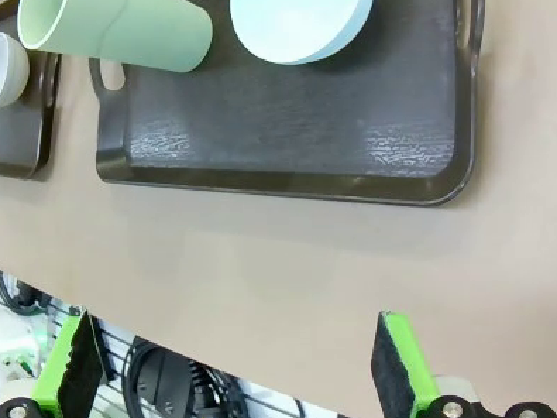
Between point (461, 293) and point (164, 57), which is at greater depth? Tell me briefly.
Point (164, 57), by depth.
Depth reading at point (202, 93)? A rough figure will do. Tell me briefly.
Roughly 462mm from the viewpoint.
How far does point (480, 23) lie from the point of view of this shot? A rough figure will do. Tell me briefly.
The depth is 284mm.
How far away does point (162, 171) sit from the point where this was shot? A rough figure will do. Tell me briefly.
Looks like 486mm.
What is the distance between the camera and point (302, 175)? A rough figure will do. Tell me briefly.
396mm, roughly.
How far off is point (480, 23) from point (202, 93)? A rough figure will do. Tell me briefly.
Roughly 265mm.
